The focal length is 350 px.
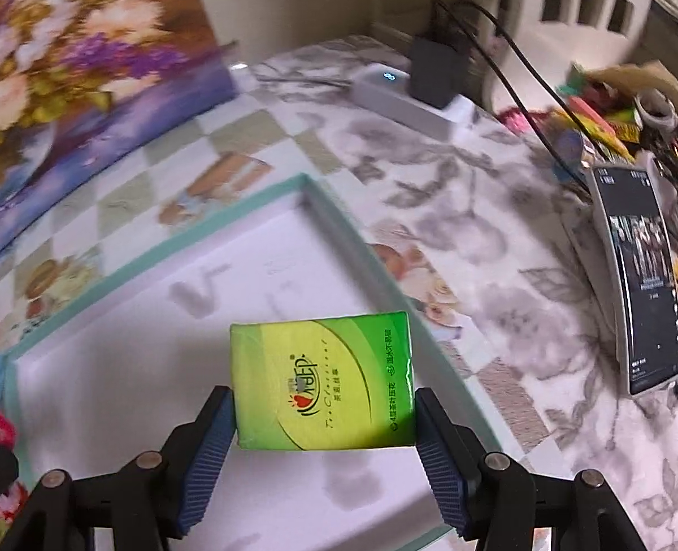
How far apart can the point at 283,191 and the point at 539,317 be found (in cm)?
19.7

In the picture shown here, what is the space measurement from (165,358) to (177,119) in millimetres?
268

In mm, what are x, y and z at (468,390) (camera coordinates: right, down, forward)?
(65, 56, 159)

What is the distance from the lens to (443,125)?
276 mm

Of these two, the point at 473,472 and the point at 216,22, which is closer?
the point at 473,472

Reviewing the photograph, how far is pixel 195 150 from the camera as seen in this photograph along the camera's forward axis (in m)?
0.303

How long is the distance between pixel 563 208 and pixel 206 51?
380mm

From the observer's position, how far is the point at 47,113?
0.239 m

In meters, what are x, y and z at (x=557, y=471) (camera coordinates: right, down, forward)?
(0.136, 0.115, 0.156)

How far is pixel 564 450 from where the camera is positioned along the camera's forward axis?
0.531 feet

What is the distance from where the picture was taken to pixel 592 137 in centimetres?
18.7

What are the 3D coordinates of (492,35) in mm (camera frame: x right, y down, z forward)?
(167, -259, 280)

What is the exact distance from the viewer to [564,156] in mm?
259

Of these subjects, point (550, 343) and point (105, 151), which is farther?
point (105, 151)

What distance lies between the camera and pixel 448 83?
0.244 m

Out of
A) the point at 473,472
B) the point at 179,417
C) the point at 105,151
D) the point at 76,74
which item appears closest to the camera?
the point at 473,472

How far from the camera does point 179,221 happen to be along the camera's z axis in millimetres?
260

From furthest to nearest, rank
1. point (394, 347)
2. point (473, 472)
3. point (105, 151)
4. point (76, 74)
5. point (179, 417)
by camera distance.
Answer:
point (105, 151) > point (76, 74) > point (179, 417) > point (394, 347) > point (473, 472)

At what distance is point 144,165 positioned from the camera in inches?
11.98

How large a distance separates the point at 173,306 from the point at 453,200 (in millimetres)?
221

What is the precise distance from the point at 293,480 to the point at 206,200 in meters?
0.220

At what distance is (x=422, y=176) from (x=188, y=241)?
18.5cm

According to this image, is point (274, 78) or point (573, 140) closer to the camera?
point (573, 140)
